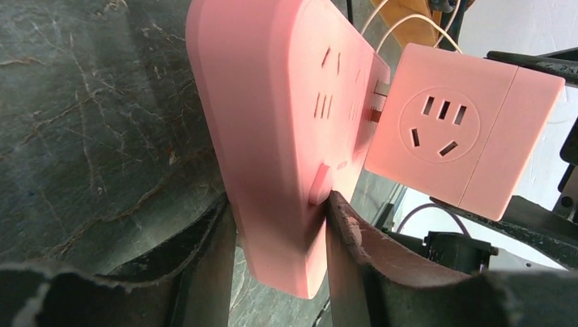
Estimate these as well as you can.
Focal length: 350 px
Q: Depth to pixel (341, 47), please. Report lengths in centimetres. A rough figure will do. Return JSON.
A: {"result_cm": 11}
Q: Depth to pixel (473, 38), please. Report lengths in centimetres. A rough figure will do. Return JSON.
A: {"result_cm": 65}
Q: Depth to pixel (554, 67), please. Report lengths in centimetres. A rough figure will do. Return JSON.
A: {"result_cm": 13}
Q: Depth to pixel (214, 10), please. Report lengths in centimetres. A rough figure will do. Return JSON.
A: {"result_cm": 8}
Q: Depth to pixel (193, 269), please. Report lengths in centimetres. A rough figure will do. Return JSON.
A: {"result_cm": 7}
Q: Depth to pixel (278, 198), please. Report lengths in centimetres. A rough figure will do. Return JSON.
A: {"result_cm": 11}
